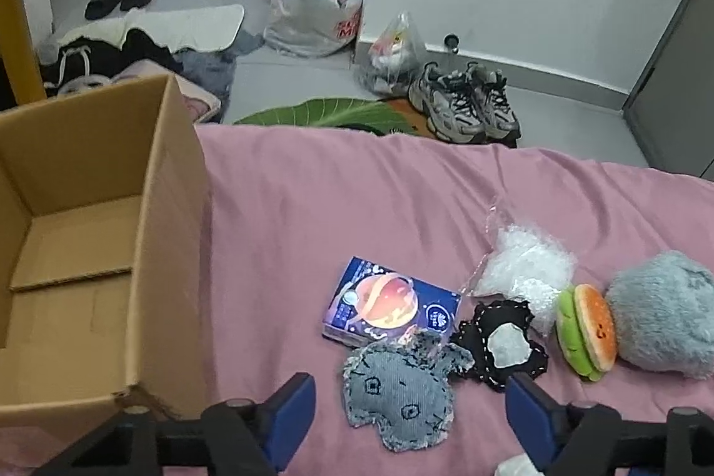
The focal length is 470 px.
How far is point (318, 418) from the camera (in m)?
0.240
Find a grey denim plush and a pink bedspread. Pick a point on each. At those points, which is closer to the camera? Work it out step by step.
Grey denim plush: at (395, 388), depth: about 23.8 cm
Pink bedspread: at (301, 199), depth: about 32.2 cm
Depths: 23.8 < 32.2
Closer to the camera: grey denim plush
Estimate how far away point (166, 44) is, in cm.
112.6
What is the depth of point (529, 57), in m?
1.265
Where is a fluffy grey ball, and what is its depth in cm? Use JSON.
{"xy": [666, 303], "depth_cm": 25.4}
